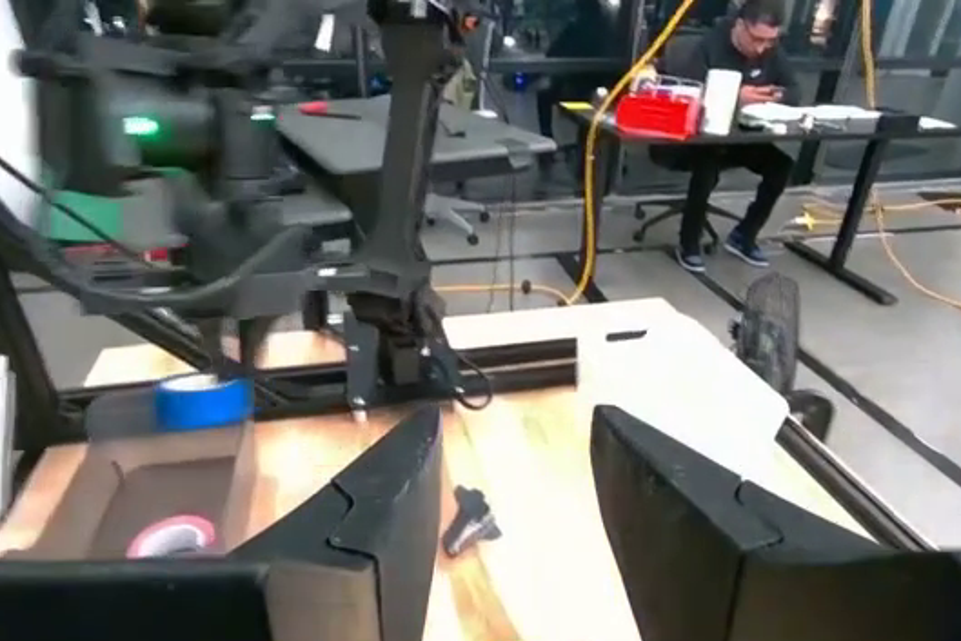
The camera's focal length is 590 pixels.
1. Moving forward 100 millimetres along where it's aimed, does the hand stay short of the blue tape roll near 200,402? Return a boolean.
True
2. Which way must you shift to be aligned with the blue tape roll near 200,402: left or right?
Left
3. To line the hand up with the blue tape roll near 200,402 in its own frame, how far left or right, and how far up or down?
Left by 205 millimetres, then down by 144 millimetres
